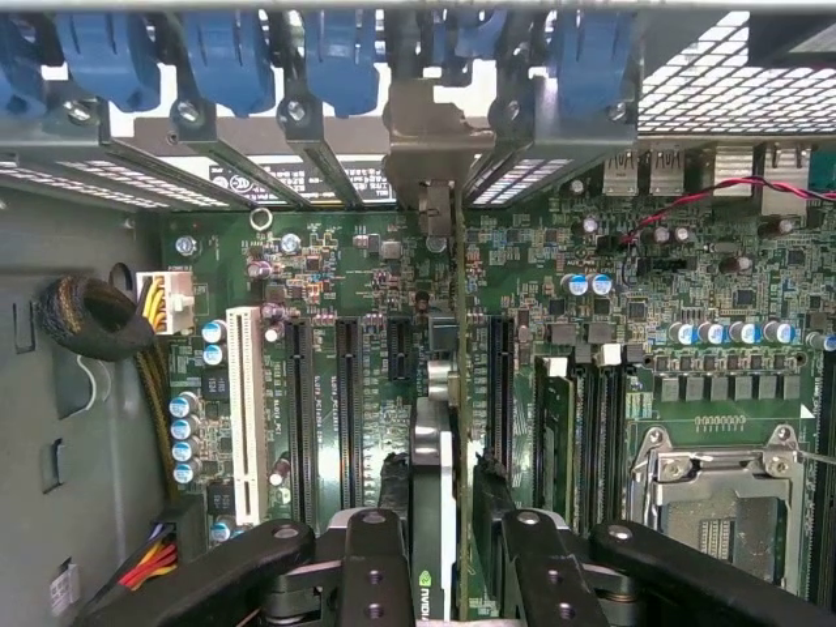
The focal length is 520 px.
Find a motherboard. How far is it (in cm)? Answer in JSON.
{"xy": [645, 379], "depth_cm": 21.5}
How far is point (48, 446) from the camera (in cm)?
15.2
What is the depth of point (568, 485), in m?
0.21
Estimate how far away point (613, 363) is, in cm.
19.6
